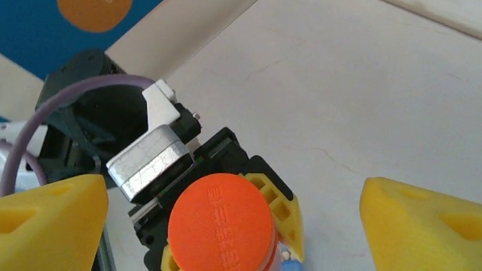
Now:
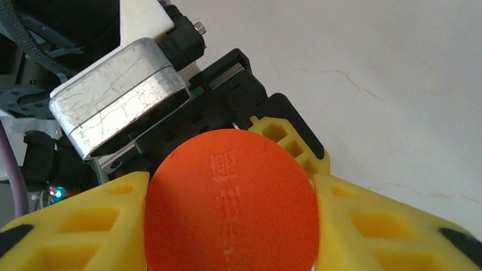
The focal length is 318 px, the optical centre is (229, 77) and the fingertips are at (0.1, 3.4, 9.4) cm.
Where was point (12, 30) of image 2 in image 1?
[71, 128]
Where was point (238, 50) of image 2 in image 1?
[227, 128]
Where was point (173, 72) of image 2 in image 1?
[182, 143]
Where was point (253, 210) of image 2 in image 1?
[236, 220]
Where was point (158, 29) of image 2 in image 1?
[171, 118]
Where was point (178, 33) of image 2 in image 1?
[183, 120]
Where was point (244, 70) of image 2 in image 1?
[231, 141]
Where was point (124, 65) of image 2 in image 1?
[152, 141]
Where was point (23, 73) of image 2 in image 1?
[69, 157]
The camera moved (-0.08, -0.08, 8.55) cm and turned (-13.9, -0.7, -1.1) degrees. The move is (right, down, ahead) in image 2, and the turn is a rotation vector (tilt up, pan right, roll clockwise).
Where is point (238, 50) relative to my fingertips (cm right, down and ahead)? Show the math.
Match in image 1: (227, 128)
Lens distortion: small
Corrected for the turn = (227, 128) rotated by (13.9, 0.7, 1.1) degrees = (231, 50)
Parallax in x = 231 − 238 = -7 px, too small to triangulate
Estimated depth ≈ 17.9 cm
Right of the camera = (x − centre x) × depth ÷ focal length = (238 − 229) × 17.9 ÷ 318 = 0.5 cm
Down from the camera = (y − centre y) × depth ÷ focal length = (50 − 77) × 17.9 ÷ 318 = -1.5 cm
Offset = (right, down, depth) − fingertips = (0.5, -1.5, 17.9) − (0.1, 3.4, 9.4) = (0.4, -4.9, 8.5) cm
Is that point where the fingertips would close? no
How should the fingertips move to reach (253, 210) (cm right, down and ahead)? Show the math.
Match in image 1: (236, 220)
Lens distortion: small
Corrected for the turn = (236, 220) rotated by (13.9, 0.7, 1.1) degrees = (237, 135)
Parallax in y = 135 − 210 = -75 px
Pixels from centre = 135 − 77 = 58 px
Depth = (focal length × move down − pixels from centre × move ahead) ÷ parallax = (318 × (-0.08) − 58 × 8.55) ÷ (-75) = (-25.44 − 495.9) ÷ (-75) = -521.34 ÷ (-75) = 7.0 cm
Right of the camera = (x − centre x) × depth ÷ focal length = (253 − 229) × 7.0 ÷ 318 = 0.5 cm
Down from the camera = (y − centre y) × depth ÷ focal length = (210 − 77) × 7.0 ÷ 318 = 2.9 cm
Offset = (right, down, depth) − fingertips = (0.5, 2.9, 7.0) − (0.1, 3.4, 9.4) = (0.4, -0.5, -2.4) cm
Is that point where the fingertips would close? maybe
